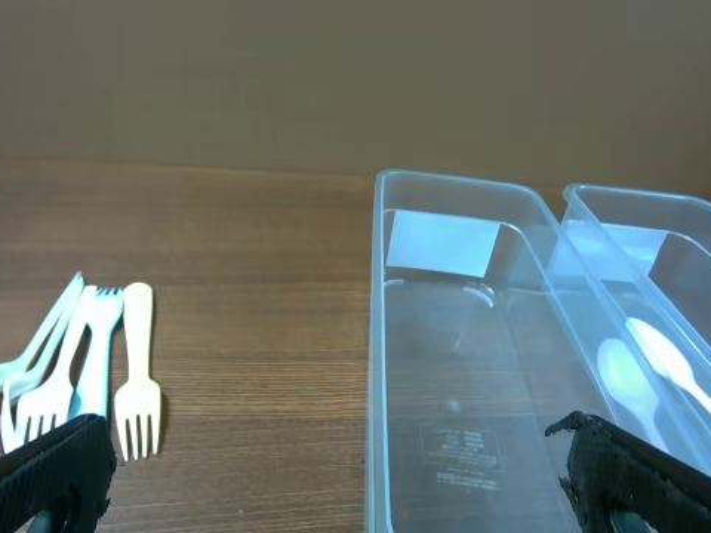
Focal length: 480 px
Is the white spoon @ 627,384 leftward or rightward of the gripper?
Answer:
It's right for the white spoon @ 627,384.
Along the approach direction, how far must the gripper still advance to reach the white spoon @ 627,384?
Answer:
Approximately 6.3 in.
